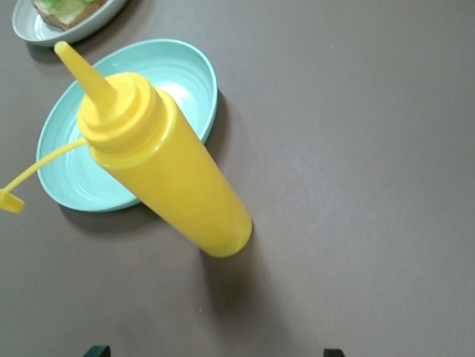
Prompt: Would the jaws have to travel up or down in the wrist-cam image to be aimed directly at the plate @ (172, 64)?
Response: Up, as the camera sees it.

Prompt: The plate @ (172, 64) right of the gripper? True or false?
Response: False.

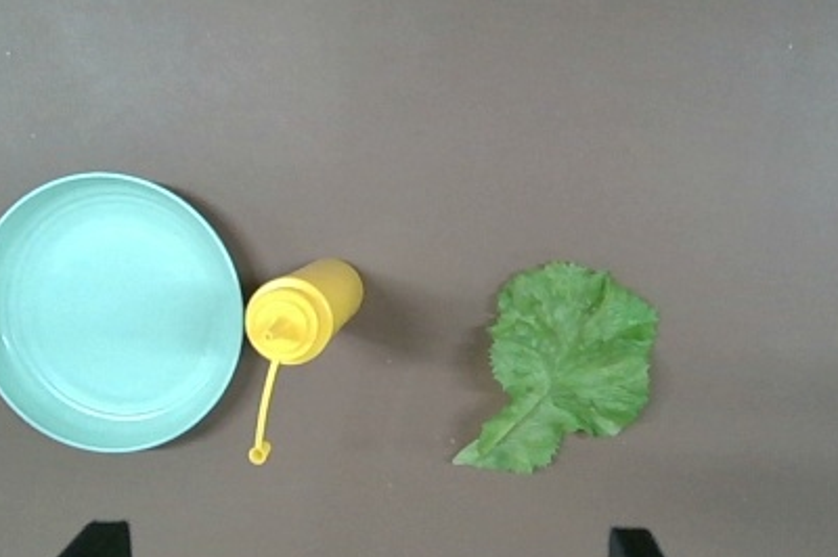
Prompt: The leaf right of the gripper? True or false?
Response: True.

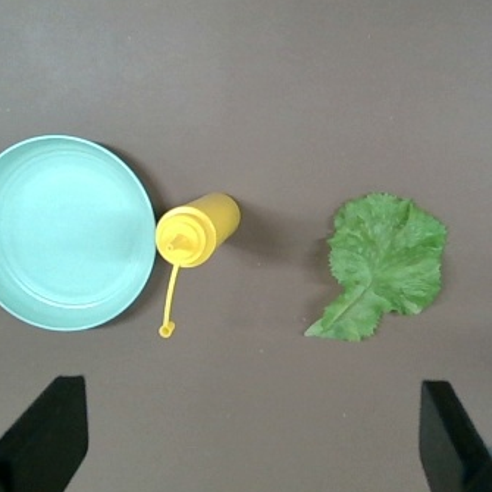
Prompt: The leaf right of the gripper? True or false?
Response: True.

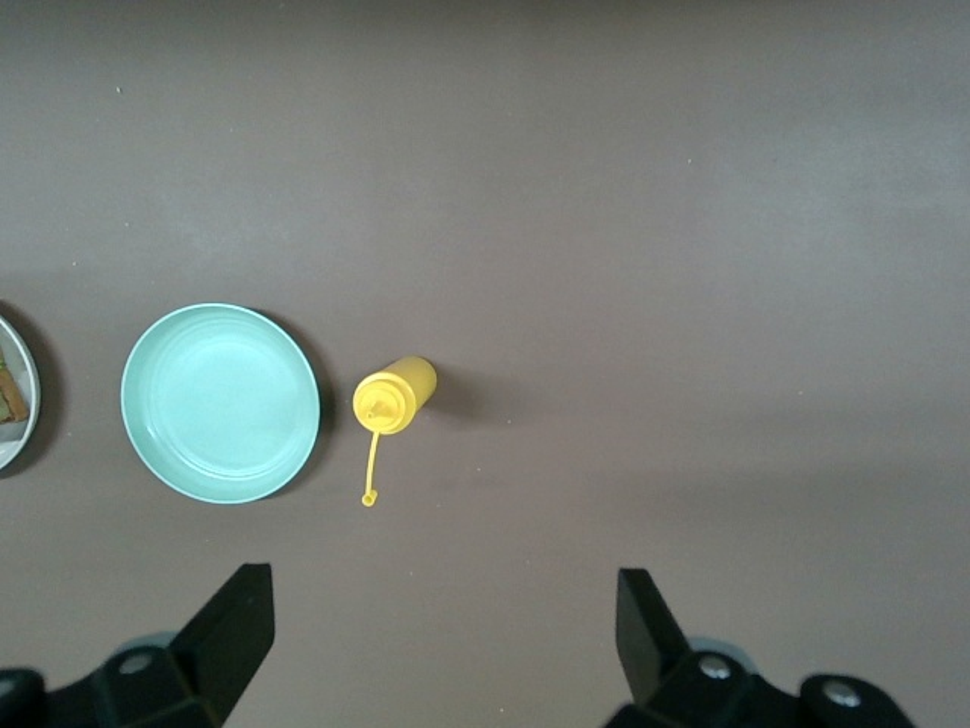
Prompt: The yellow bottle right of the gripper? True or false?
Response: False.

